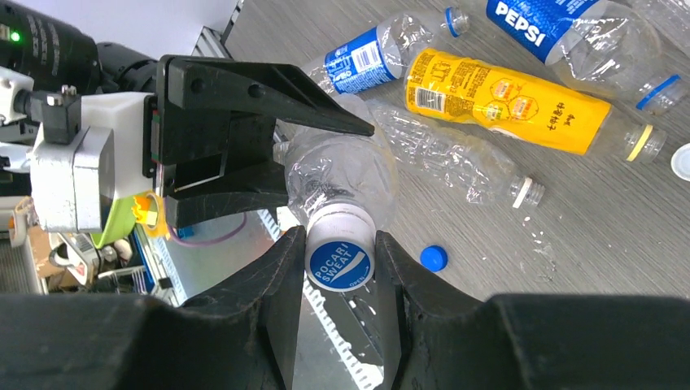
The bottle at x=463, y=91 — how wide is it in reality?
0.051 m
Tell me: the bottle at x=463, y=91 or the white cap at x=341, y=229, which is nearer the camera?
The white cap
